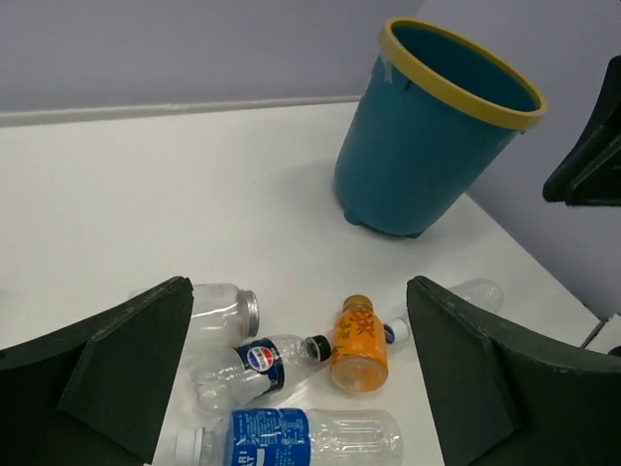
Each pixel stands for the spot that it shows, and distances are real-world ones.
Measure how far pixel (x=287, y=138) and pixel (x=109, y=261) are from each other.
Answer:
41.2 centimetres.
Which is the more distant of the orange bottle and pixel (x=127, y=409)?
Answer:
The orange bottle.
